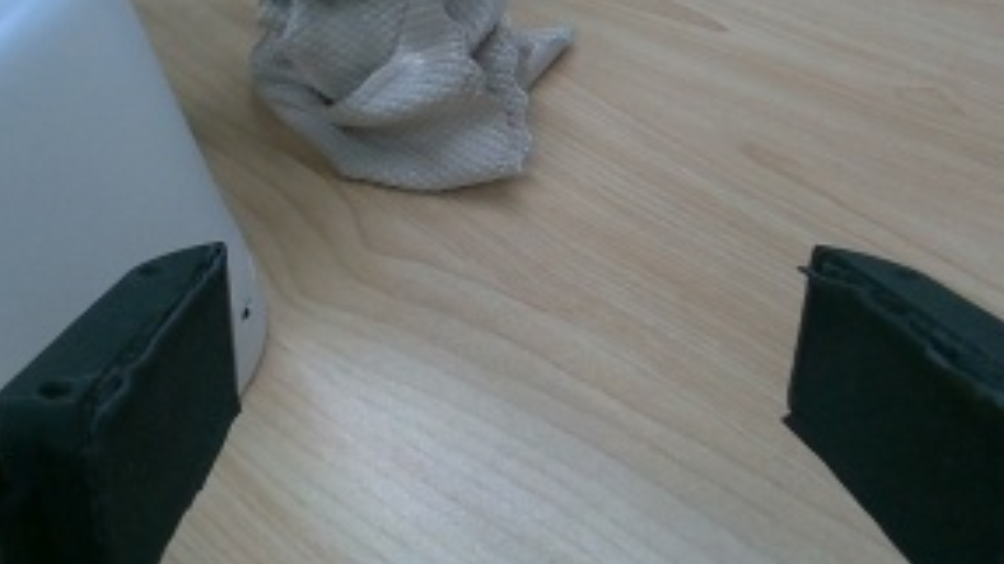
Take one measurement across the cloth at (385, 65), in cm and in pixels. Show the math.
Physical size ≈ 11.8 cm
Edge pixels: (255, 88), (572, 33)
Size in the image = √((572 − 255)² + (88 − 33)²) = 322 px
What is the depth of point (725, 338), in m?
0.208
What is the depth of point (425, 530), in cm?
18.2
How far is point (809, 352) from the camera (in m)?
0.084
